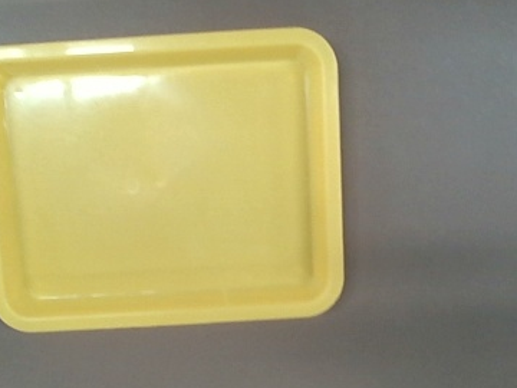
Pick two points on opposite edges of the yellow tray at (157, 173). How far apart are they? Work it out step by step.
Actual size ≈ 26.3 cm
Edge pixels: (148, 36), (167, 323)
Size in pixels = √((167 - 148)² + (323 - 36)²) = 288 px
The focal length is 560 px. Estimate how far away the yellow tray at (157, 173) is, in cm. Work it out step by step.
Distance from the camera = focal length · actual size / size in pixels = 560 · 26.3 / 288 = 51.1 cm
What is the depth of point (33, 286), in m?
0.549
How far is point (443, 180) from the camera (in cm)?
53.2
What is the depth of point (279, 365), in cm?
55.8
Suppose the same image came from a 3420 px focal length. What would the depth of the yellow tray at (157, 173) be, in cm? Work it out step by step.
Distance from the camera = focal length · actual size / size in pixels = 3420 · 26.3 / 288 = 312.3 cm
